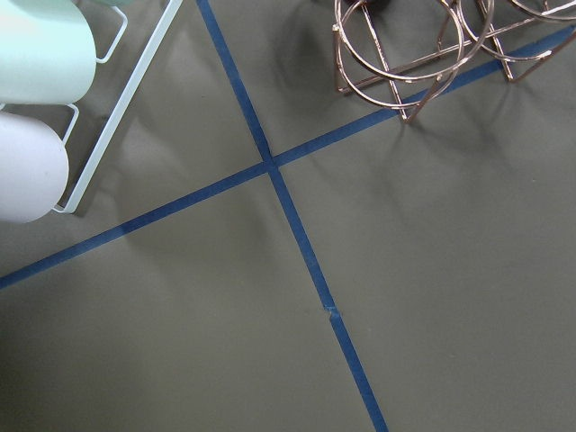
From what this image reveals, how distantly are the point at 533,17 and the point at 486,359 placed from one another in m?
0.276

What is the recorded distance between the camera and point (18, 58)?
242mm

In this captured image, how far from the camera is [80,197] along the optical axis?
379mm

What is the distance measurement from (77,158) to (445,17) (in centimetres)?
34.0

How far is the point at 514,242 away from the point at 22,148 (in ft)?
1.175

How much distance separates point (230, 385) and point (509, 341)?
23.3cm

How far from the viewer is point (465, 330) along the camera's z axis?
0.339 m

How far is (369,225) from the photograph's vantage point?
348 millimetres

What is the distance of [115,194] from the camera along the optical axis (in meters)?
0.375

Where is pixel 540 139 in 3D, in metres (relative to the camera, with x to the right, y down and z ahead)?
(0.200, -0.062, 0.332)

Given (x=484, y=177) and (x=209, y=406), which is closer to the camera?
(x=484, y=177)

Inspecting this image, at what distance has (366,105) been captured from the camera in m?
0.349

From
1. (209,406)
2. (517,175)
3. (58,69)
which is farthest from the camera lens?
(209,406)

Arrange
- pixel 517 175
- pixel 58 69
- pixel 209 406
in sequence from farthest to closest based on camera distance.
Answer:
1. pixel 209 406
2. pixel 517 175
3. pixel 58 69

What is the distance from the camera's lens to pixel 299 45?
35.6 centimetres

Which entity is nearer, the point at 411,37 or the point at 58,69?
the point at 58,69

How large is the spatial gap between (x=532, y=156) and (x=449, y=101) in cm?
7.8

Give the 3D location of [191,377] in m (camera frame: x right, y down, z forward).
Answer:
(-0.085, 0.139, 0.367)

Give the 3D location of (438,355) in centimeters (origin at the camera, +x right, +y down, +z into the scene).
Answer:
(12.2, 11.1, 34.1)

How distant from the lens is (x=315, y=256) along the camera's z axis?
354mm

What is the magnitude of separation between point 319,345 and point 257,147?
0.176 m

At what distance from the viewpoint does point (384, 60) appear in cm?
34.6
